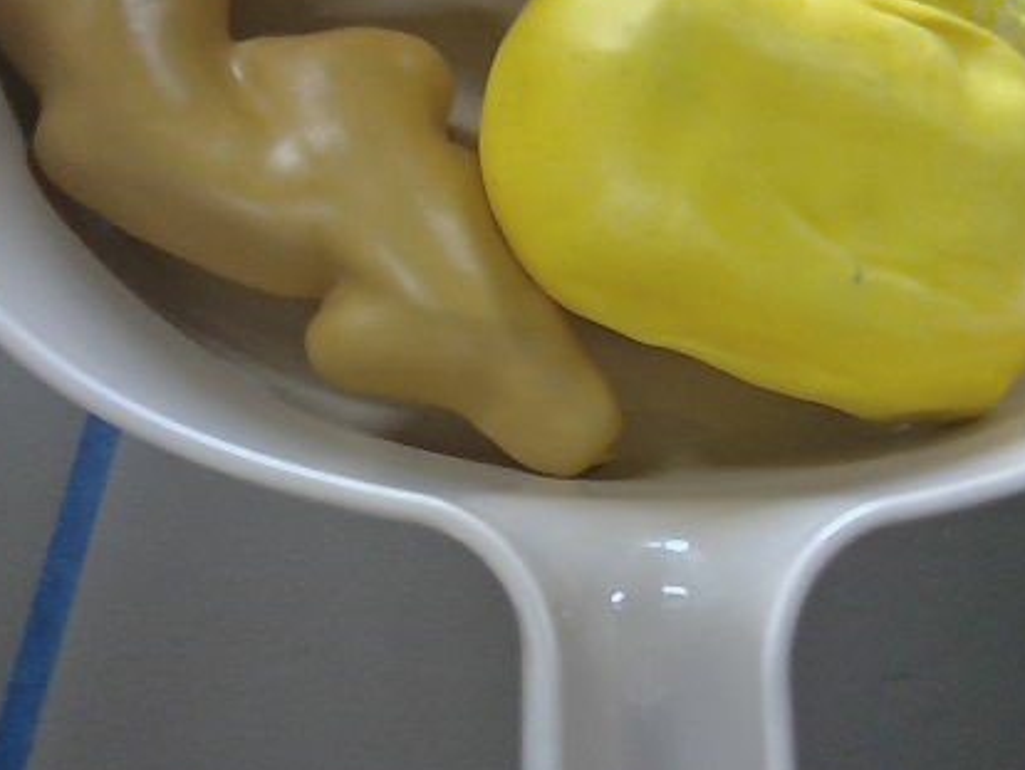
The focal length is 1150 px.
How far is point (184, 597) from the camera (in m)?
0.303
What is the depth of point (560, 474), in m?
0.174
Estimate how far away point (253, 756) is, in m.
0.293
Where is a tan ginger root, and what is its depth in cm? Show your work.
Pixel: (295, 167)
Edge pixels: (193, 260), (395, 33)
Apparent size = √((395 − 193)² + (260 − 33)²) = 304 px
Real size ≈ 4.5 cm
Distance from the camera = focal length × real size ÷ apparent size = 1150 × 4.5 ÷ 304 = 17.0 cm
